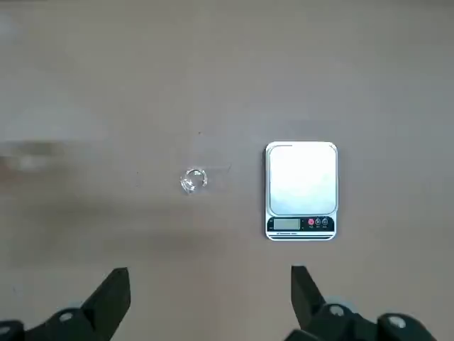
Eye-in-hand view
[request] Planning a pinch grasp: is the scale narrower than the 20 centimetres finger gap? Format: JSON
[reply] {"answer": true}
[request] depth from camera for the scale
Measure in centimetres. Format: JSON
[reply] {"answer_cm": 55.1}
